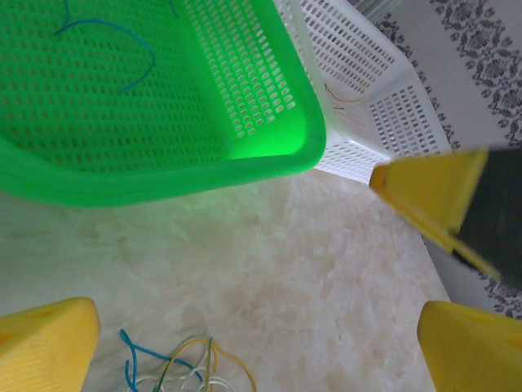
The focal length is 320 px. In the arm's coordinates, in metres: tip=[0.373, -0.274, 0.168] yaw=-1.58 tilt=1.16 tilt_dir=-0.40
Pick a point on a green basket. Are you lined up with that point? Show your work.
Green basket: pixel (223, 113)
Where the gripper would land if lowered straight down: (91, 356)
Gap right in the image: about 0.065 m
Gap up in the image: about 0.231 m
Image right, in the arm's axes = (cos(yaw), sin(yaw)) = (cos(-1.58), sin(-1.58)) = (-0.009, -1.000)
Image up, in the arm's axes = (-sin(yaw), cos(yaw)) = (1.000, -0.009)
Move = gap right * image right + gap up * image up = 0.065 * (-0.009, -1.000) + 0.231 * (1.000, -0.009) = (0.230, -0.067) m
Target = tip + move = (0.373, -0.274) + (0.230, -0.067) = (0.603, -0.341) m
Distance to move = sqrt(0.230^2 + (-0.067)^2) = 0.240 m
Lined up (within 0.02 m)? 0.240 >= 0.02, so no
